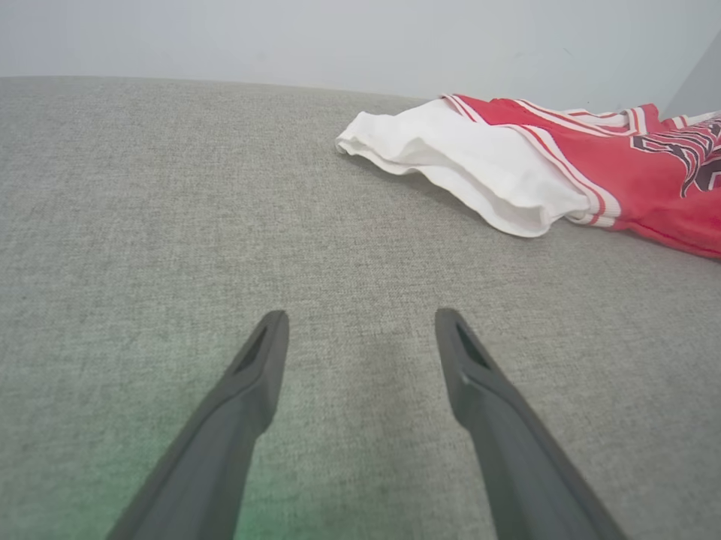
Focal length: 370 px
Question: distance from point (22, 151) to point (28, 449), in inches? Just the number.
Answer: 6

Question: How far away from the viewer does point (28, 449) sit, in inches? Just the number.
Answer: 4

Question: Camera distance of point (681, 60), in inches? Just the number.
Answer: 22

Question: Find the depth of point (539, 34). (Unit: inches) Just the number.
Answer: 19

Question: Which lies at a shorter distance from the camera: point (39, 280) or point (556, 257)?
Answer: point (39, 280)

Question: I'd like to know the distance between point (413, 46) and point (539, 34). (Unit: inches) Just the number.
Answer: 7

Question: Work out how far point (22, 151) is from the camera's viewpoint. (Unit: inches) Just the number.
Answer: 7

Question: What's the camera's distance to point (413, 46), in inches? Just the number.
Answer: 18

